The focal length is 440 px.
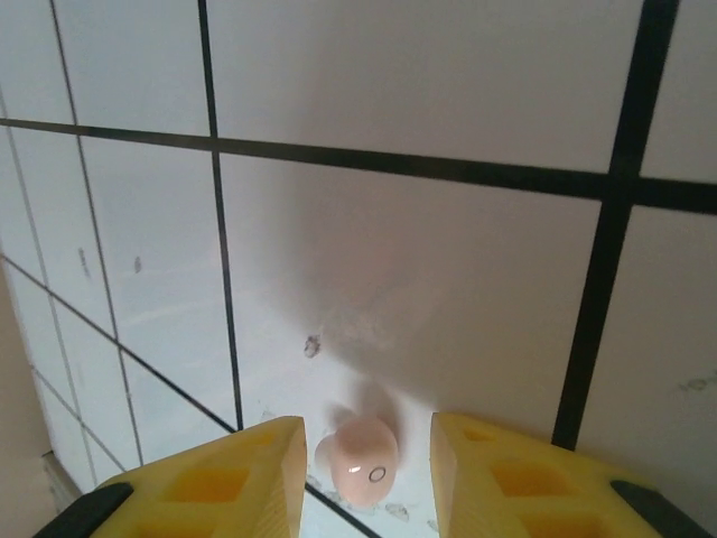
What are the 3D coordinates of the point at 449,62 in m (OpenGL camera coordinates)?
(0.015, 0.035, -0.073)

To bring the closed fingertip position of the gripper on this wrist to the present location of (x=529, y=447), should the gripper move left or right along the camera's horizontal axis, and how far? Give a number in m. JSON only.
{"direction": "right", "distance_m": 0.026}

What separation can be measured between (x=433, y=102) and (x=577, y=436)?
0.063 metres

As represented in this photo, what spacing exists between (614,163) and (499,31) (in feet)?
0.086

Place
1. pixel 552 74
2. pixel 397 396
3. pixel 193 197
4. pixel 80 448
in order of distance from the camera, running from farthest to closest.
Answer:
1. pixel 80 448
2. pixel 193 197
3. pixel 397 396
4. pixel 552 74

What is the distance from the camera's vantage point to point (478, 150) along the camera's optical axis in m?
0.074

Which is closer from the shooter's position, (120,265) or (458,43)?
(458,43)

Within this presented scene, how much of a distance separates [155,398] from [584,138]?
0.664 ft

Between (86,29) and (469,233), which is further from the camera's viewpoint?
(86,29)

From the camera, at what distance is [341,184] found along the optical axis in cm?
9.6

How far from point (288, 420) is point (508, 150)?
0.206ft

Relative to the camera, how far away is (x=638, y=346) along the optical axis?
0.066m

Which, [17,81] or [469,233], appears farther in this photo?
[17,81]

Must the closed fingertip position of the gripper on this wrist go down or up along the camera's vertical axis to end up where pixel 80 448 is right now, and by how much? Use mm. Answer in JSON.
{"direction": "down", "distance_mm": 101}

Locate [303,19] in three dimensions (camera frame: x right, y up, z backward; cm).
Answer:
(-1.1, 5.2, -9.0)

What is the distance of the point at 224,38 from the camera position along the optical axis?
108 millimetres

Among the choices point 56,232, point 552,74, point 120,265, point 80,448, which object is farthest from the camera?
point 80,448

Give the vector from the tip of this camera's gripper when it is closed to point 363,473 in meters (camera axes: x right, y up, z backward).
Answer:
(-0.001, -0.010, -0.004)

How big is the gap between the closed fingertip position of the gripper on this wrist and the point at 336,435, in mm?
11

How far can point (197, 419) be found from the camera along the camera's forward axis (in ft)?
0.581

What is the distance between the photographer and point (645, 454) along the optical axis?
0.069 meters

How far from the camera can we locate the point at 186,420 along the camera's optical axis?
7.30 inches

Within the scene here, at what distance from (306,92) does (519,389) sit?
0.243 feet

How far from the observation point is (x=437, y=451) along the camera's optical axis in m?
0.084

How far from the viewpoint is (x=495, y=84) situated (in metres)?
0.069

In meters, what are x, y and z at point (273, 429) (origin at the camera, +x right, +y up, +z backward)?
(-0.016, -0.029, -0.082)

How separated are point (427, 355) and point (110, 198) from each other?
150 millimetres
